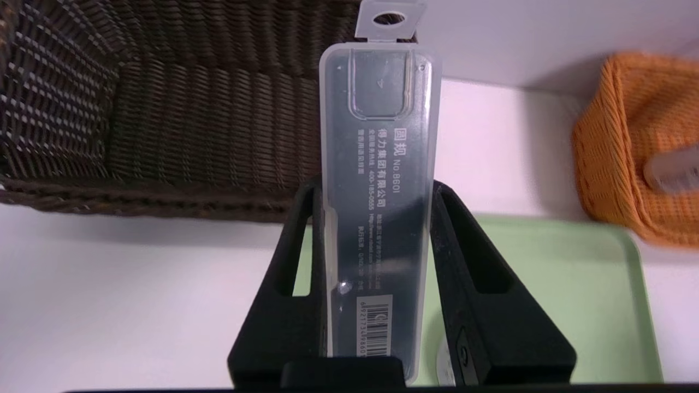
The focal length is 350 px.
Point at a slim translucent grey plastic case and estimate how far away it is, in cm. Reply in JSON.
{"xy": [379, 75], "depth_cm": 12.4}
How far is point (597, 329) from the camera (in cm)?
36.6
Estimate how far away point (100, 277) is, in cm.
30.3
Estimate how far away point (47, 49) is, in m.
0.262
